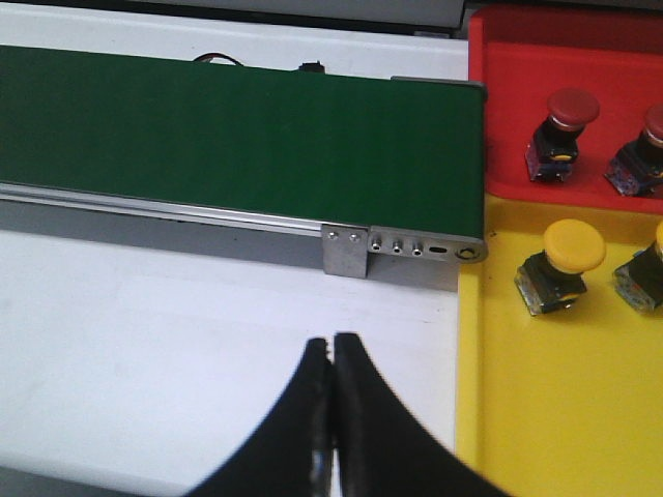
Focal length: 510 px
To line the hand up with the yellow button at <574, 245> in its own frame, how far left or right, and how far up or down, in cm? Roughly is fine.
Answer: 15 centimetres to the right, 5 centimetres down
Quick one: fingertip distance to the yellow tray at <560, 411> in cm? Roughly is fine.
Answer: 28 centimetres
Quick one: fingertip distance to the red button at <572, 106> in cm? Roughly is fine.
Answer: 35 centimetres
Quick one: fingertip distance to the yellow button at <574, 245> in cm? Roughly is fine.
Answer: 26 centimetres
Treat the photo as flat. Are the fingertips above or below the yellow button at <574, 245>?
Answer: below
